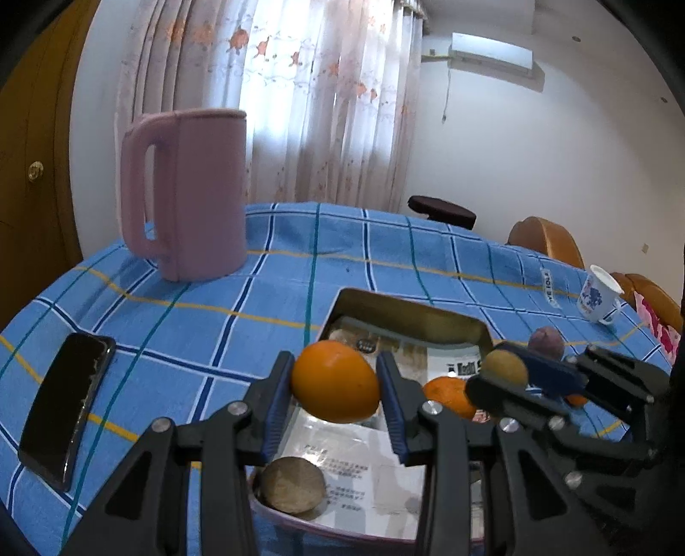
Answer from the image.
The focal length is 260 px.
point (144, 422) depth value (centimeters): 13.5
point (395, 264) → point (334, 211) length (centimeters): 13.5
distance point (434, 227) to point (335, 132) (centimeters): 118.1
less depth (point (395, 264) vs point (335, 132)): point (395, 264)
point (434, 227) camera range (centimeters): 43.0
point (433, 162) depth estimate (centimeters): 220.6
